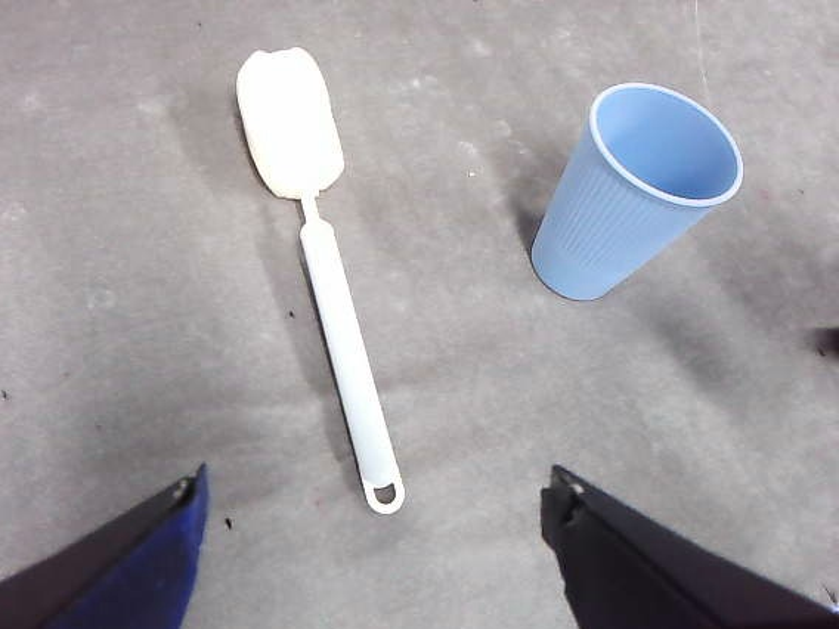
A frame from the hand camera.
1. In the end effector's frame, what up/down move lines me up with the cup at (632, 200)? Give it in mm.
28 up
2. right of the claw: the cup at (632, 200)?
yes
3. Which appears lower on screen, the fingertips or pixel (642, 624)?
pixel (642, 624)
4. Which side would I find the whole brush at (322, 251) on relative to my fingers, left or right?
left
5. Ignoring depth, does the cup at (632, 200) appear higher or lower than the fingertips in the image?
higher
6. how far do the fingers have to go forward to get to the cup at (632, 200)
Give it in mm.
216
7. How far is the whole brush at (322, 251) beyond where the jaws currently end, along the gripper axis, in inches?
9.9
